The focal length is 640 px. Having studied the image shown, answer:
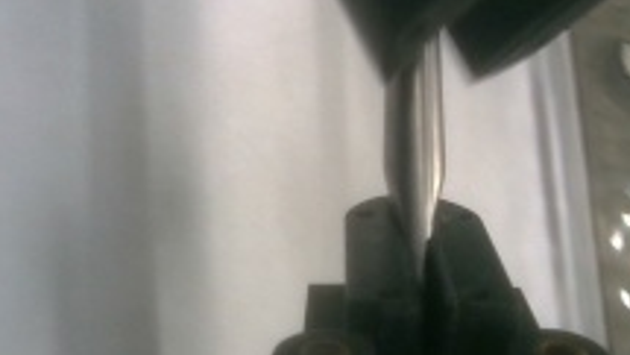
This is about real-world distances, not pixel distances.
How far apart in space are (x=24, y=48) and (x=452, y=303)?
94 mm

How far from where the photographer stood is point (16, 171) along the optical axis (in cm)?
11.7

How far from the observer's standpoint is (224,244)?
140 mm

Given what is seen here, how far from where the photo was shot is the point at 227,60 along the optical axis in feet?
0.49

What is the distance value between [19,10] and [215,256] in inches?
2.39

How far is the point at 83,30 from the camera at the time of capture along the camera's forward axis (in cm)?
12.9

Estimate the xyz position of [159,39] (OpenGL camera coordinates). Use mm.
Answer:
(-33, 29, -139)

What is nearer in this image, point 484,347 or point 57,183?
point 484,347

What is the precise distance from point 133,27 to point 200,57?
0.02 m

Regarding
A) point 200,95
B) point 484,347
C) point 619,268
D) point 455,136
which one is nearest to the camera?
point 484,347

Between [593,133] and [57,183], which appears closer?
[57,183]

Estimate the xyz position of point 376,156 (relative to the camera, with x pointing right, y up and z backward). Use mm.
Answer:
(17, 5, -171)

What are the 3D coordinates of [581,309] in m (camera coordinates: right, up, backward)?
(0.094, -0.047, -0.218)

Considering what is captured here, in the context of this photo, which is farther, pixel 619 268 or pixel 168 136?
pixel 619 268

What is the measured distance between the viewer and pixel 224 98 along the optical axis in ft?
0.48

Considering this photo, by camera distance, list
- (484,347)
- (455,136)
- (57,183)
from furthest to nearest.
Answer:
(455,136) > (57,183) > (484,347)

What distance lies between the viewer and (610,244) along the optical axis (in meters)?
0.22

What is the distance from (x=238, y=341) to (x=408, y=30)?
0.307ft

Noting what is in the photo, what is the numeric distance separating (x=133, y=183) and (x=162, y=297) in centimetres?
2.4

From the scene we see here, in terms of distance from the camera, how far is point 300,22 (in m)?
0.16

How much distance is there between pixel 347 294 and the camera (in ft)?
0.26

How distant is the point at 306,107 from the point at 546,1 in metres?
0.09

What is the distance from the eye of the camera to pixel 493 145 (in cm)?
20.2
